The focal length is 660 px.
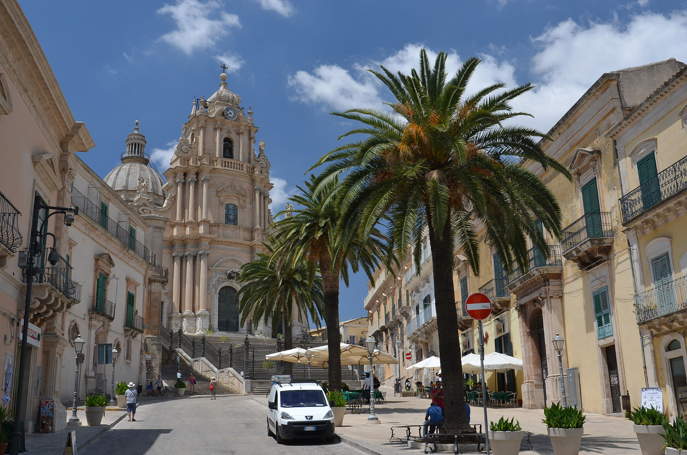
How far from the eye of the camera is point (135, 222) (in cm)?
4031

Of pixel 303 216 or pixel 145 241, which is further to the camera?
pixel 145 241

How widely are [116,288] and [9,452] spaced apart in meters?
24.1

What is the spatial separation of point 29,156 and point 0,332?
445 centimetres

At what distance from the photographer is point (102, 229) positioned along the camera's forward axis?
33.9 metres

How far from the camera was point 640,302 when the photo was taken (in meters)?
19.3

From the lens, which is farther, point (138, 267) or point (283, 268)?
point (138, 267)

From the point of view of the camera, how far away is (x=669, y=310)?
17969 mm

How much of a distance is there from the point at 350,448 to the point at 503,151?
312 inches

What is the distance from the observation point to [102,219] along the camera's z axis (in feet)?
115

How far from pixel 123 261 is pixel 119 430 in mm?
19266

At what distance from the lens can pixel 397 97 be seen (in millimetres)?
16312

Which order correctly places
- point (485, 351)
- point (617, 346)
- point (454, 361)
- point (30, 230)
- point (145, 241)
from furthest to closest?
point (145, 241)
point (485, 351)
point (617, 346)
point (30, 230)
point (454, 361)

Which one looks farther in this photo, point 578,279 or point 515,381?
point 515,381

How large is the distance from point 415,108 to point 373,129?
1.17 metres

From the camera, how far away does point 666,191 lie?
1841 cm

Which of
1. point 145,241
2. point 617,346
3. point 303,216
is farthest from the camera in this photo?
point 145,241

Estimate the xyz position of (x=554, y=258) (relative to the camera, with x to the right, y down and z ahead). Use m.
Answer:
(7.98, 1.17, 25.08)

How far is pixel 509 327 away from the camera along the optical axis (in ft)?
96.6

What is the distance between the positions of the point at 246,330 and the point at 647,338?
131 ft

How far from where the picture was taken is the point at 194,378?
41.4 m

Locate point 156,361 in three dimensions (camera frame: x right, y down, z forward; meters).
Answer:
(-11.52, 8.27, 40.88)

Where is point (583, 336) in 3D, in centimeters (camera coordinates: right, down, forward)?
(837, 380, 2316)
